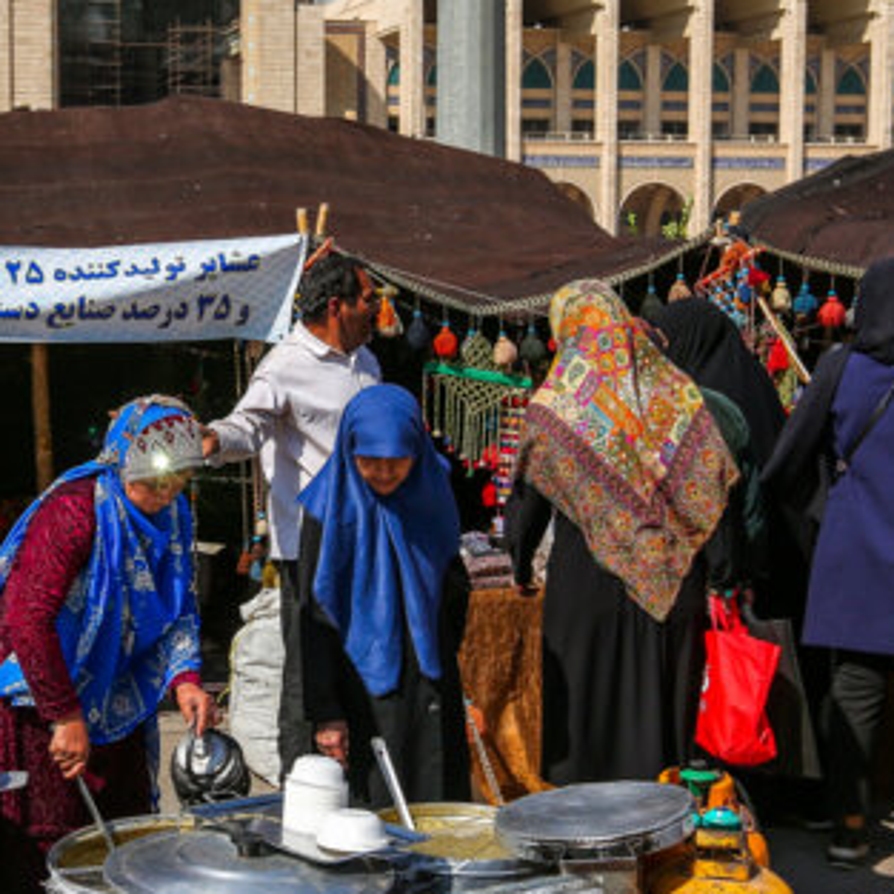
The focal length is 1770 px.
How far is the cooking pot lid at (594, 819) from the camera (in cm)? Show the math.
Opposite edges: (495, 824), (693, 815)
Actual span ≈ 36.8 cm
Span in the image = √((693 − 495)² + (824 − 815)²) = 198 px
Depth = focal length × actual span / span in the image = 1770 × 36.8 / 198 = 329.0 cm
